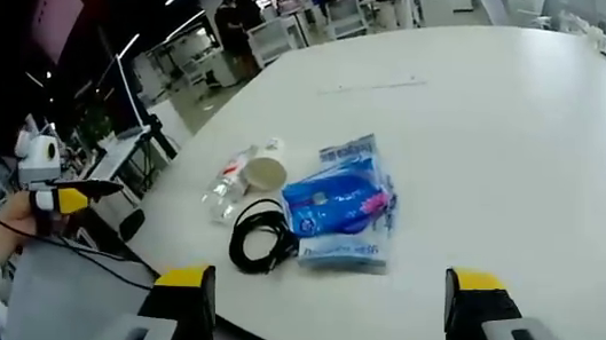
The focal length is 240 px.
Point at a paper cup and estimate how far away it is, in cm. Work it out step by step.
Location: (264, 172)
Edge pixels: (264, 145), (264, 190)
Size in the image = 190 − 145 = 45 px
Real size ≈ 7.7 cm
Distance = focal length × real size / size in the image = 240 × 7.7 / 45 = 41.1 cm
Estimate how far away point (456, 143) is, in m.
0.354
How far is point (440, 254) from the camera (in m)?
0.238
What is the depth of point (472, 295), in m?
0.072
